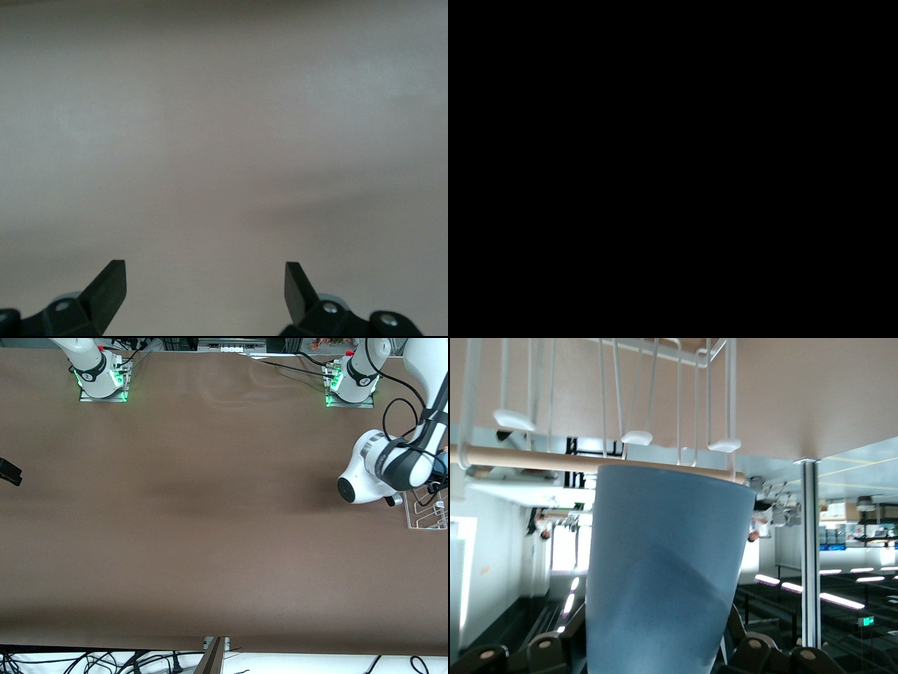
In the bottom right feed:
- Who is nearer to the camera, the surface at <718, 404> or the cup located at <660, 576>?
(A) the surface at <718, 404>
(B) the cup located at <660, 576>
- (B) the cup located at <660, 576>
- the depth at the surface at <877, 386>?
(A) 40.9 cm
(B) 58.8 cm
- (A) 40.9 cm
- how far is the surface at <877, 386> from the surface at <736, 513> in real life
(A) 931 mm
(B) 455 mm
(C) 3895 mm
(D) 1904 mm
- (B) 455 mm
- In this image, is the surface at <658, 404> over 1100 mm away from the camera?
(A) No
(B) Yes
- (A) No
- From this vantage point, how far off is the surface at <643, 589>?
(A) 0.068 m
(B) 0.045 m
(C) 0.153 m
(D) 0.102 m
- (D) 0.102 m
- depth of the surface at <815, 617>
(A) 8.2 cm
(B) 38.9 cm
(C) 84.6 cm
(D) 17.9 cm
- (C) 84.6 cm
